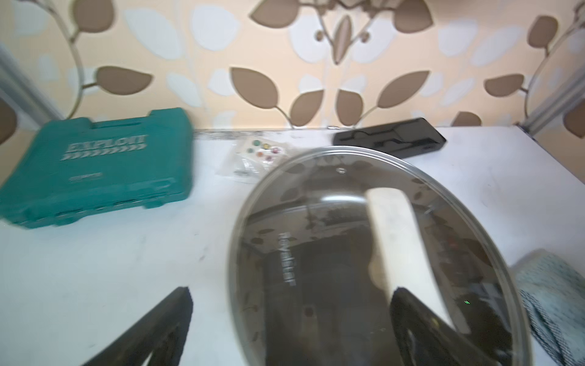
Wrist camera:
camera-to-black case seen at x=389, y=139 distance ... 0.454 meters
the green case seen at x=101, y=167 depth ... 0.320 meters
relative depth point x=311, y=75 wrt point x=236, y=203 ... 0.065 meters
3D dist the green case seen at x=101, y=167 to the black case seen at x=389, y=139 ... 0.538 meters
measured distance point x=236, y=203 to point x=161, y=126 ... 0.199 meters
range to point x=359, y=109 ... 0.502 meters
